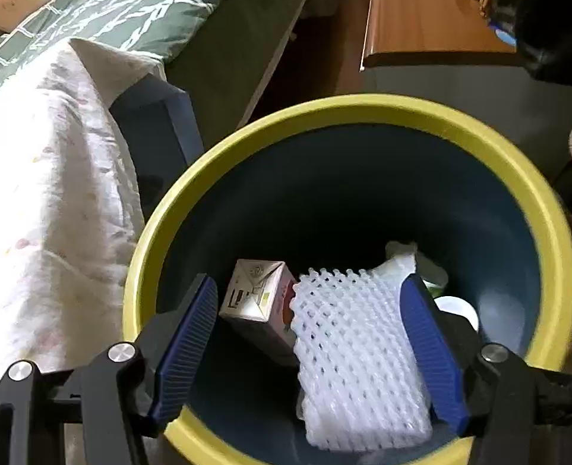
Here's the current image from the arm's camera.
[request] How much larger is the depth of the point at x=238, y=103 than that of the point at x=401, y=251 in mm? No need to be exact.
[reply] 706
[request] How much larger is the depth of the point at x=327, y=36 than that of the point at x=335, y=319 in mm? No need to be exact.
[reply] 1499
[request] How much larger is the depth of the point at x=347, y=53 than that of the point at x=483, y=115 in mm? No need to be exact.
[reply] 1090
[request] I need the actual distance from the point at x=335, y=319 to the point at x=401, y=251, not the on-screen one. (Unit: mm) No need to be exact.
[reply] 113
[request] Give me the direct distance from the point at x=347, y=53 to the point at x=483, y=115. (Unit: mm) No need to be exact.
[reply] 1281
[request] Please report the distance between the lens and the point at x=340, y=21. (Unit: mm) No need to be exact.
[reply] 1783
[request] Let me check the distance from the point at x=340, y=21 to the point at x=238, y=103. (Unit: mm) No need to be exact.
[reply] 1202
